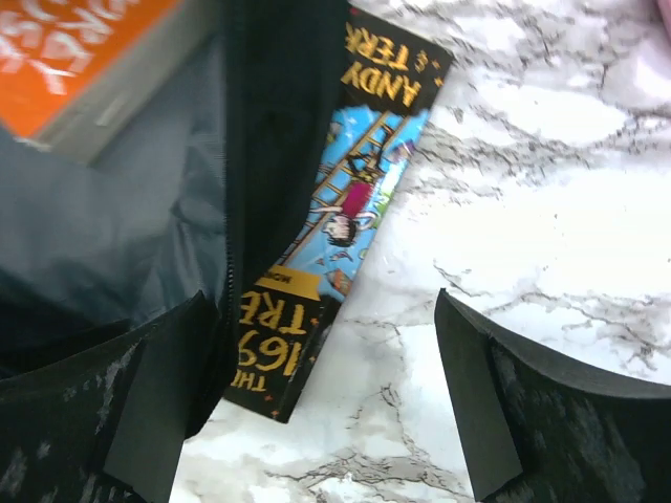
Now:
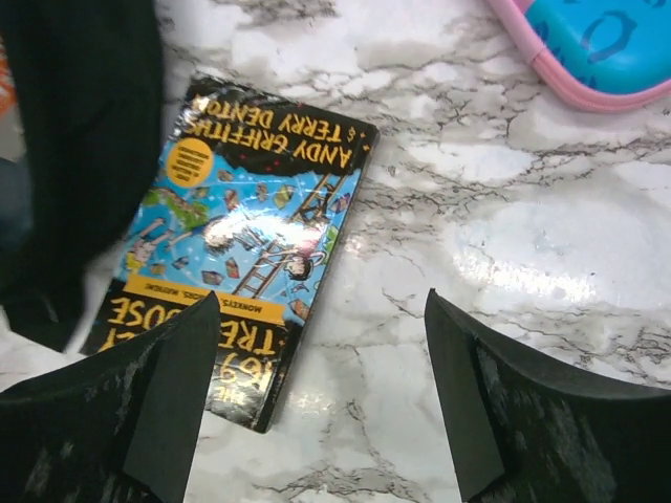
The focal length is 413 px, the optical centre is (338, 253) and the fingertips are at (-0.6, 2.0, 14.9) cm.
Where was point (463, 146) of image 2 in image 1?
[548, 92]
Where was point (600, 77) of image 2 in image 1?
out of view
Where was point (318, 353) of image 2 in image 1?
[352, 331]
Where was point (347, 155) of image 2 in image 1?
[414, 89]
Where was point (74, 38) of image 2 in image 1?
out of view
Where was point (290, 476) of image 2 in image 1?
[311, 464]
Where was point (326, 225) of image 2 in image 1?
[380, 179]
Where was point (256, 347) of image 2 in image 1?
[282, 325]
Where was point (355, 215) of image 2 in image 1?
[408, 167]
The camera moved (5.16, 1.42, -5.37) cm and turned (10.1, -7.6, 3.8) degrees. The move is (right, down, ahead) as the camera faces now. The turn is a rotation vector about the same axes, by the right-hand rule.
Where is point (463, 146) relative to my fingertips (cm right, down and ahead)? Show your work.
Same point in image 1: (548, 92)
Lens distortion: small
Without the rotation = (548, 92) rotated by (-10.1, 7.6, -3.8) degrees = (598, 147)
Shift in x = 598 - 463 = 135 px
Pixels from centre = 598 - 338 = 260 px
Depth = (focal length × move right - pixels from centre × move ahead) / shift = (413 × 5.16 - 260 × (-5.37)) / 135 = (2131.08 - (-1396.2)) / 135 = 3527.28 / 135 = 26.1 cm
Right of the camera = (x - centre x) × depth / focal length = (463 - 338) × 26.1 / 413 = 7.9 cm
Down from the camera = (y - centre y) × depth / focal length = (146 - 253) × 26.1 / 413 = -6.8 cm
Offset = (right, down, depth) - fingertips = (7.9, -6.8, 26.1) - (-0.6, 2.0, 14.9) = (8.5, -8.8, 11.2) cm
Between the fingers? no
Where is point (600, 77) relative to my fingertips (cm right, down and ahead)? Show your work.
Same point in image 1: out of view, so can't triangulate
Estimated depth ≈ 21.4 cm
Right of the camera ≈ 13.8 cm
Down from the camera ≈ -9.3 cm
Offset = (right, down, depth) - fingertips = (13.8, -9.3, 21.4) - (-0.6, 2.0, 14.9) = (14.4, -11.3, 6.5) cm
Between the fingers? no
